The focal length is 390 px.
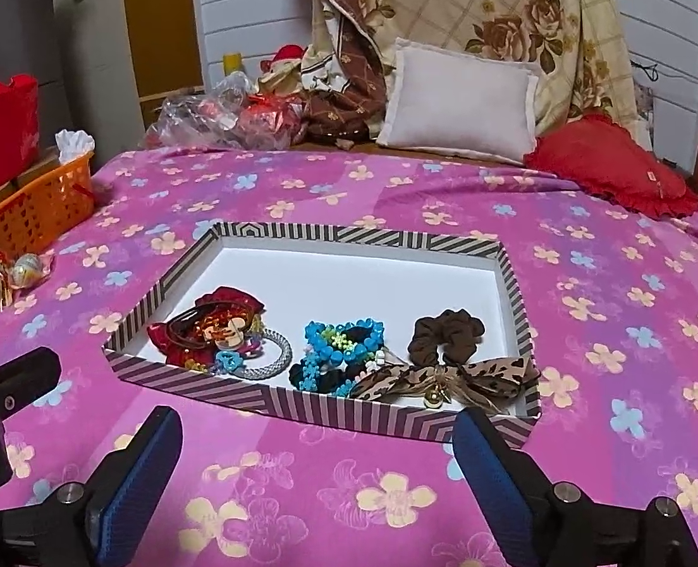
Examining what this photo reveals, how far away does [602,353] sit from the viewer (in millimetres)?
306

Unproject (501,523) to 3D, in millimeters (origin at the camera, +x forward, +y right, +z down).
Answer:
(78, 39, 58)

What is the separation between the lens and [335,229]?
42.5 centimetres

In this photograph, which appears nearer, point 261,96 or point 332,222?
point 332,222

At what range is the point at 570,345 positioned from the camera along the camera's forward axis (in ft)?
1.042

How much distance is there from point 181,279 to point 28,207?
0.369 meters

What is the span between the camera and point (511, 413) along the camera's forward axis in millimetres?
253

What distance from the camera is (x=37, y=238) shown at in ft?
1.634

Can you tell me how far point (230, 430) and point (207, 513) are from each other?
67 mm

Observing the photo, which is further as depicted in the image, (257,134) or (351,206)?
(257,134)

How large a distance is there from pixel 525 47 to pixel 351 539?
1.202 m

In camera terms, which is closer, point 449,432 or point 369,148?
point 449,432

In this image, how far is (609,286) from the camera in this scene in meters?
0.396

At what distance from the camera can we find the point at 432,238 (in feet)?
1.337

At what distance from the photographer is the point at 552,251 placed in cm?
45.7

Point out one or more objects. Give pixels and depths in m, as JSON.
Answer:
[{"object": "leopard bow", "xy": [441, 375], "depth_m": 0.269}, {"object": "striped shallow box", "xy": [359, 239], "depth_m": 0.425}, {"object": "brown scrunchie", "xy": [447, 334], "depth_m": 0.292}, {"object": "orange basket", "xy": [30, 207], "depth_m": 0.470}]

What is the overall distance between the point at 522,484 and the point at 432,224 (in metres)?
0.464

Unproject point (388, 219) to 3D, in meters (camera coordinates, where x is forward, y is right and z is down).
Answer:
(0.527, 0.055, -0.088)
